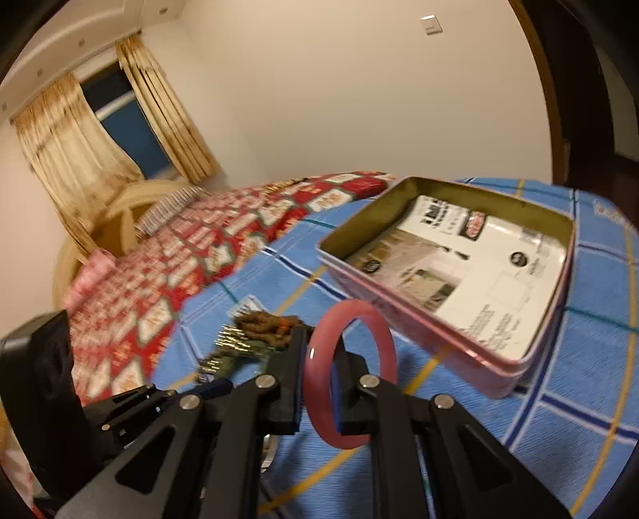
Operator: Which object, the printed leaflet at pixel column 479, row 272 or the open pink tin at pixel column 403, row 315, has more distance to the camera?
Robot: The printed leaflet.
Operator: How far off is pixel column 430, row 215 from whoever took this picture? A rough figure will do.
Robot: 25 centimetres.
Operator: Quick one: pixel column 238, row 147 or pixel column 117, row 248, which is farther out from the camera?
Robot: Pixel column 238, row 147.
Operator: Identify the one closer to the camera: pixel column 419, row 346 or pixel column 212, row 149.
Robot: Pixel column 419, row 346.
